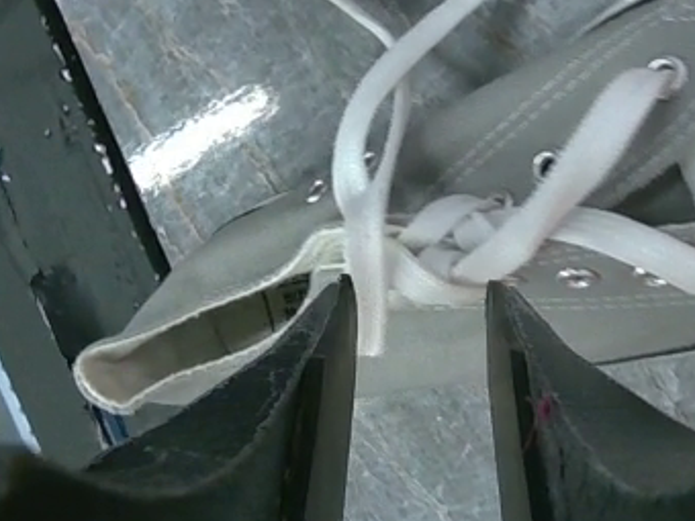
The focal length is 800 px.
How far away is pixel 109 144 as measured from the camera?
0.318 meters

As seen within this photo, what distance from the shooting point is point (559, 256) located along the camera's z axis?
0.169 meters

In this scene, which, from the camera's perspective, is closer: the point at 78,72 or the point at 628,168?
the point at 628,168

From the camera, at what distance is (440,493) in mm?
275

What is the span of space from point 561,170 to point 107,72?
209 millimetres

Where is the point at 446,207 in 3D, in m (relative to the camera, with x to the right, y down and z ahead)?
(0.022, -0.012, 0.174)

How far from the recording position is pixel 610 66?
161mm

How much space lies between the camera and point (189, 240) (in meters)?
0.307

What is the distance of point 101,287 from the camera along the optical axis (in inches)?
13.34

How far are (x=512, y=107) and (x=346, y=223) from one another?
46 millimetres

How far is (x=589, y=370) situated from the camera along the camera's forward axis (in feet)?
0.331

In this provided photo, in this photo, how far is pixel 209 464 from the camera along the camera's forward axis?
0.076m

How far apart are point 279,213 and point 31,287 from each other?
0.183 meters

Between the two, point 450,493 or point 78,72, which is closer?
point 450,493

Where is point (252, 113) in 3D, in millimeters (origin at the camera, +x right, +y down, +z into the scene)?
(-32, -50, 274)

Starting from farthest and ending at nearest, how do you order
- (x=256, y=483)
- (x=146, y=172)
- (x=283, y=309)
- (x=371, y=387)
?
1. (x=146, y=172)
2. (x=283, y=309)
3. (x=371, y=387)
4. (x=256, y=483)

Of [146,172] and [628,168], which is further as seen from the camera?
[146,172]

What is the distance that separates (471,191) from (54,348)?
23.7cm

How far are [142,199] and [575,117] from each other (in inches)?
7.68

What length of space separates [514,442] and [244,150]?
19.0 centimetres

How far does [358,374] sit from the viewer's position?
0.717 feet

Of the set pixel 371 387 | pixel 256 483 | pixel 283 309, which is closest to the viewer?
pixel 256 483

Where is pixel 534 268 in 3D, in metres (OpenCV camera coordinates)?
(0.041, 0.002, 0.174)
